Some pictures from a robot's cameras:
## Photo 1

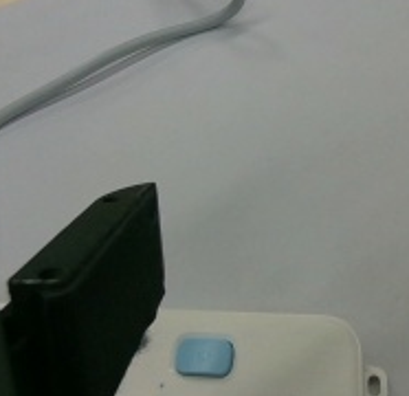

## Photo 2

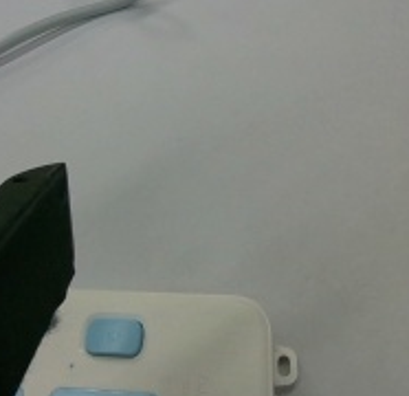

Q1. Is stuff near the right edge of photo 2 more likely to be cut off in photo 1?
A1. yes

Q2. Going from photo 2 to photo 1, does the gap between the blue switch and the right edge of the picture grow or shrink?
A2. shrink

